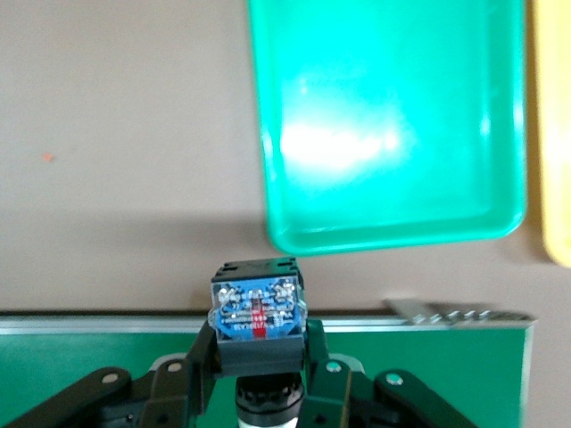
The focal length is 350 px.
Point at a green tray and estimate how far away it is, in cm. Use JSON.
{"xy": [391, 102], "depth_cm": 34.5}
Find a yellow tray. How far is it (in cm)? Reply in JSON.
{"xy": [556, 102], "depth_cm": 35.1}
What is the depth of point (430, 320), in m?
0.307
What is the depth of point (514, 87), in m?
0.327
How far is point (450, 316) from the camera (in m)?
0.313
